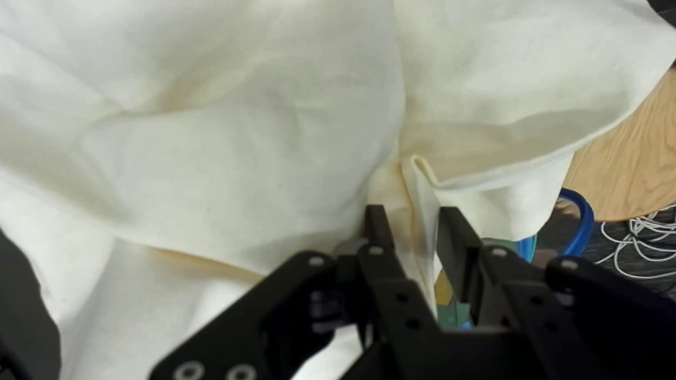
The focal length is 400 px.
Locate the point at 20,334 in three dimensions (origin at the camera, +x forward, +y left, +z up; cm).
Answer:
(253.4, 197.4, -89.9)

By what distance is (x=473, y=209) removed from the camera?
0.650ft

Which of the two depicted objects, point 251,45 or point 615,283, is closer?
point 615,283

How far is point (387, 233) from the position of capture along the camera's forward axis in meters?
0.14

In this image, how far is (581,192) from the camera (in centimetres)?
84.7

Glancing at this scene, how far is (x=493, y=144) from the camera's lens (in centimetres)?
18.4

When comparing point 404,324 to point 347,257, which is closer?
point 404,324

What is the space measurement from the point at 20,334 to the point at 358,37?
323.8cm

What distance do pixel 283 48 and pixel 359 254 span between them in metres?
0.10

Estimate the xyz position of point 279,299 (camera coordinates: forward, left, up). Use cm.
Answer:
(10.1, 1.4, -2.7)

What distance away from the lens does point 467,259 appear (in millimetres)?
137

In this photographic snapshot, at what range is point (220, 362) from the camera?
0.08 meters

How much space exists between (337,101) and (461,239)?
0.08 metres

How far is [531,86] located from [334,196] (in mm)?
106

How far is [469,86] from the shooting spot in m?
0.19

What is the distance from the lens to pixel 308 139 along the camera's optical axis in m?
0.17

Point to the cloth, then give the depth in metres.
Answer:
(252, 150), 0.168 metres

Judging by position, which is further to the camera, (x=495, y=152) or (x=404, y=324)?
(x=495, y=152)
